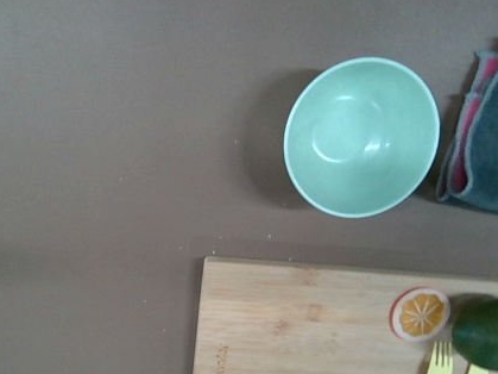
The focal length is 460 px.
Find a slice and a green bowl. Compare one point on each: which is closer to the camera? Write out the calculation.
Slice: pixel (421, 311), depth ≈ 44.0 cm
Green bowl: pixel (363, 125), depth ≈ 38.4 cm
Depths: 38.4 < 44.0
Answer: green bowl
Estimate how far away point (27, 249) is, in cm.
42.9
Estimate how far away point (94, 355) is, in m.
0.469
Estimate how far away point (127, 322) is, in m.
0.457
